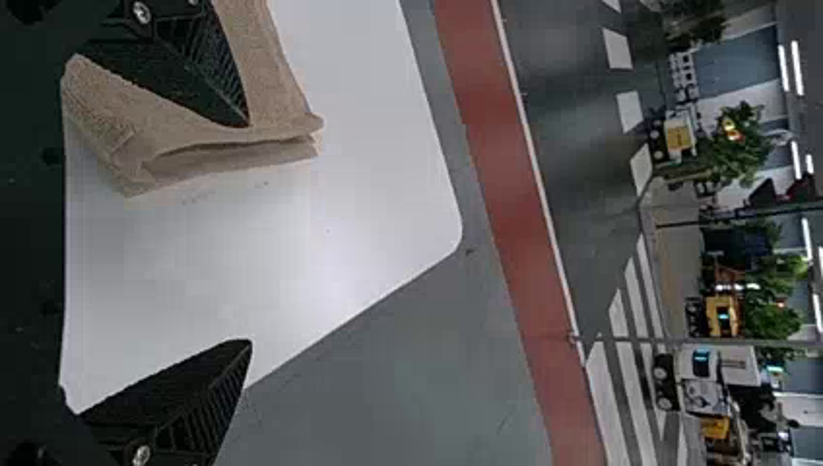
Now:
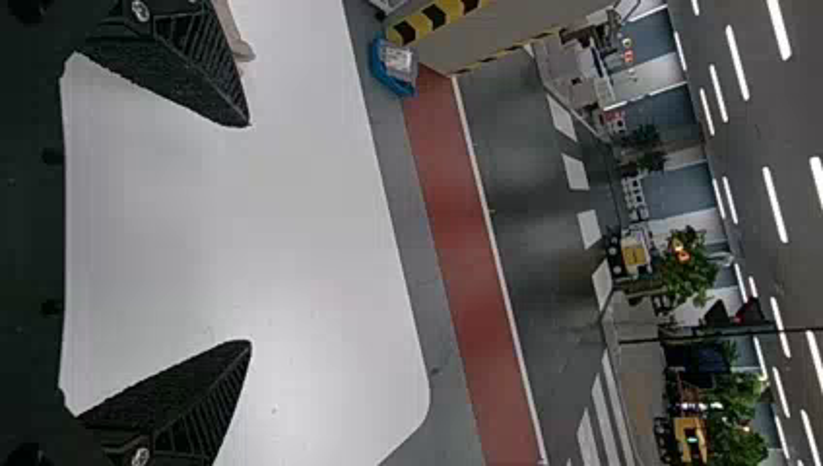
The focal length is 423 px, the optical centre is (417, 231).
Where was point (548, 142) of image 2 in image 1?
[587, 16]
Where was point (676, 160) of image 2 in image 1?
[737, 26]
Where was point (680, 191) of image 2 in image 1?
[738, 63]
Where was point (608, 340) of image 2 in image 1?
[644, 225]
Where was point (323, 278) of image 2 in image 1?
[357, 118]
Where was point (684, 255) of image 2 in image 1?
[734, 134]
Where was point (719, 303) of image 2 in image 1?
[768, 182]
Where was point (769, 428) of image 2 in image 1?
[805, 304]
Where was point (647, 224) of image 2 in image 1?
[695, 104]
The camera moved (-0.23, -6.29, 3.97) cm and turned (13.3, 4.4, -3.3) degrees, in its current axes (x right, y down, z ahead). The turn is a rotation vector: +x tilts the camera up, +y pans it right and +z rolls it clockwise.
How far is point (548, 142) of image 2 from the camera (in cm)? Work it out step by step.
Match in image 1: (587, 16)
Lens distortion: small
With the camera's turn undone = (587, 16) rotated by (-13.3, -4.4, 3.3) degrees = (547, 140)
Parallax in y = 140 - 142 = -2 px, too small to triangulate
Depth by eye ≈ 570.9 cm
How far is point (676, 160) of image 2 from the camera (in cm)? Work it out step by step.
Match in image 1: (737, 26)
Lens distortion: small
With the camera's turn undone = (737, 26) rotated by (-13.3, -4.4, 3.3) degrees = (676, 159)
Parallax in y = 159 - 160 = -1 px, too small to triangulate
Depth by eye ≈ 1292.4 cm
